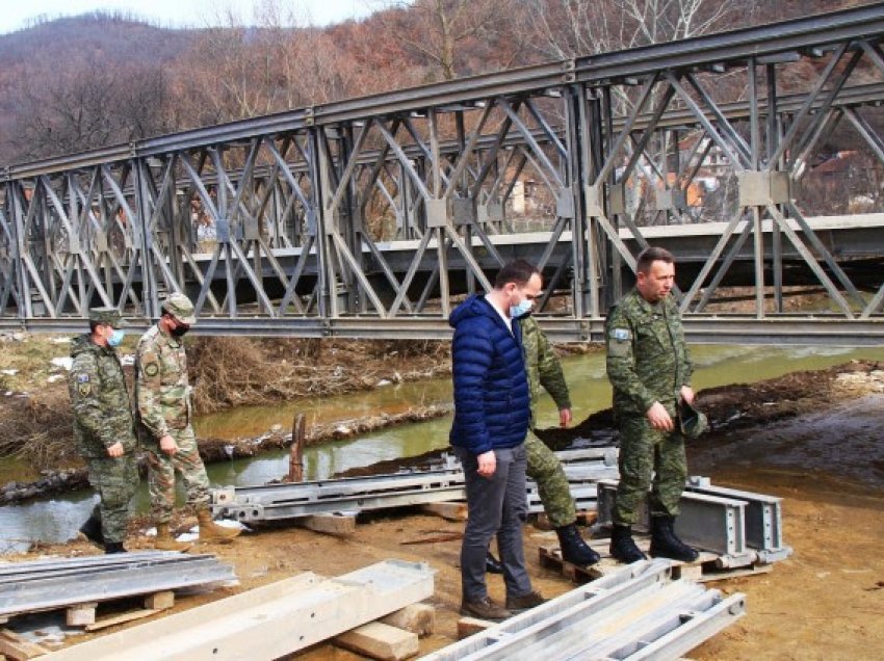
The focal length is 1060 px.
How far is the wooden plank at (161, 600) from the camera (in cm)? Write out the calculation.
Edges: (144, 603), (174, 599)
Real size ~ 18.4 cm
Size in the image = sqrt((174 - 144)**2 + (603 - 599)**2) = 30 px
Distance = focal length * real size / size in the image = 1060 * 18.4 / 30 = 650.1 cm
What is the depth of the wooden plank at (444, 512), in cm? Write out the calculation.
Edges: (421, 506), (467, 514)
Real size ~ 38.7 cm
Size in the image = sqrt((467 - 421)**2 + (514 - 506)**2) = 47 px
Distance = focal length * real size / size in the image = 1060 * 38.7 / 47 = 872.8 cm
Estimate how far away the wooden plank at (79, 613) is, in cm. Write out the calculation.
Edges: (65, 614), (96, 614)
Real size ~ 17.2 cm
Size in the image = 96 - 65 = 31 px
Distance = focal length * real size / size in the image = 1060 * 17.2 / 31 = 588.1 cm
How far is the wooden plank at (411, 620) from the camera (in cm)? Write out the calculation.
Edges: (381, 620), (434, 620)
Real size ~ 28.9 cm
Size in the image = 434 - 381 = 53 px
Distance = focal length * real size / size in the image = 1060 * 28.9 / 53 = 578.0 cm
